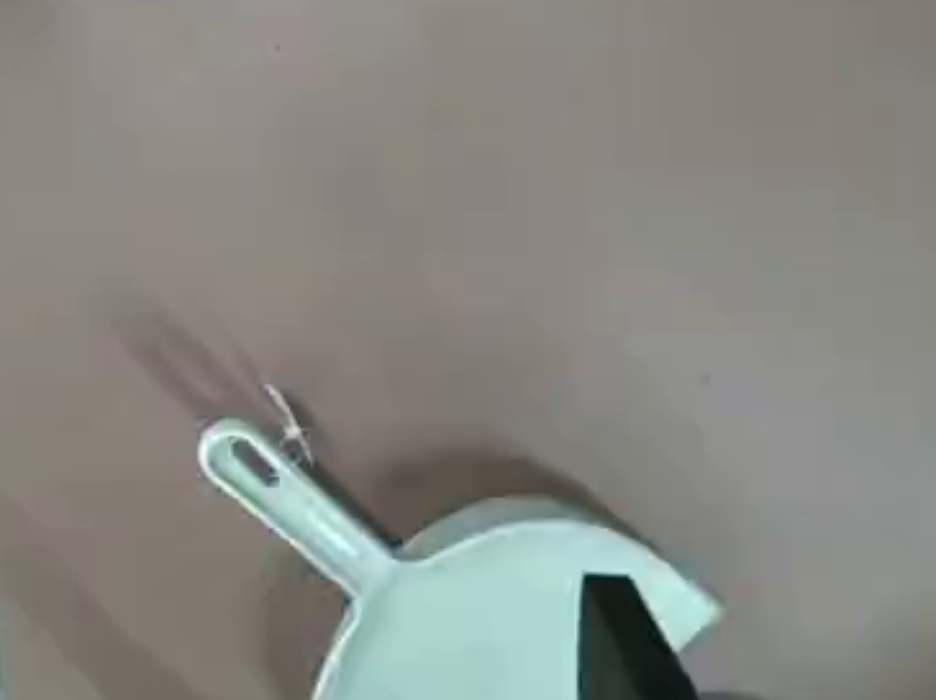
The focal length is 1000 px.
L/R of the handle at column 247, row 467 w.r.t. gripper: Left
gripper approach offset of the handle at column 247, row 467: 38.1 centimetres
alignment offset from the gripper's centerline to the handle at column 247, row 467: Left 5.2 centimetres and down 11.0 centimetres
